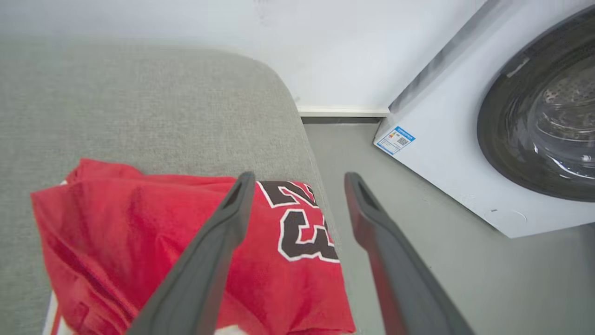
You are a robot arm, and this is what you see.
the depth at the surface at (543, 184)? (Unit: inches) 23.6 in.
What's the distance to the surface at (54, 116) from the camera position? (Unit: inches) 7.8 in.
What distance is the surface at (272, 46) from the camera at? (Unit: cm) 47.5 cm.
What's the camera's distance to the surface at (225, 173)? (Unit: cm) 23.3 cm.
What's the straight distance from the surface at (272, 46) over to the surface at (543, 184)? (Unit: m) 0.806 m.
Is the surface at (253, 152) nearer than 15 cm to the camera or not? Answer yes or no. No.
